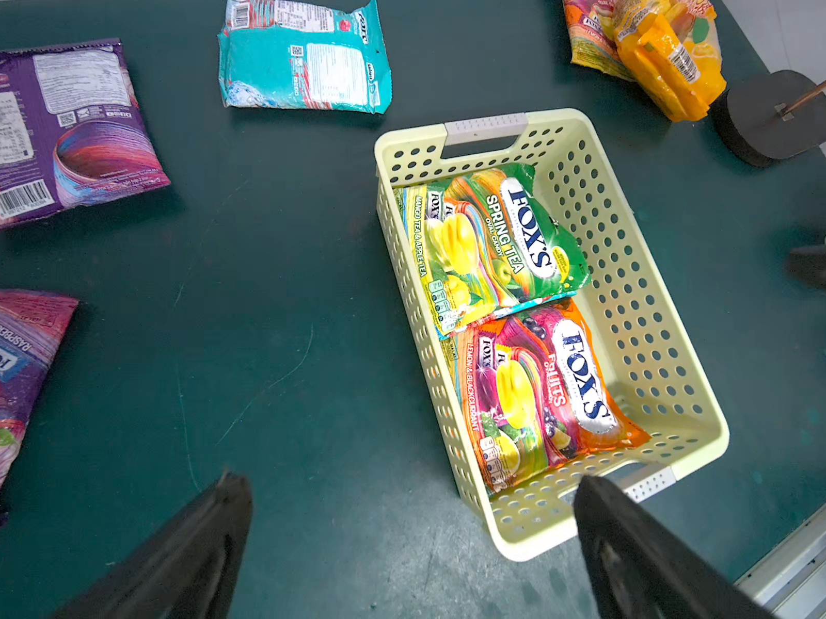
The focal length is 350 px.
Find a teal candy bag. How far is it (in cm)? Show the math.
Position in the image: (303, 54)
Opposite edges: (220, 56), (385, 56)
Size in pixels = 385 - 220 = 165 px
Actual size: about 16.5 cm
Depth = focal length * actual size / size in pixels = 350 * 16.5 / 165 = 35.0 cm
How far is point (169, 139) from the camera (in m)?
0.322
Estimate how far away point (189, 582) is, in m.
0.074
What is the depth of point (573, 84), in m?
0.440
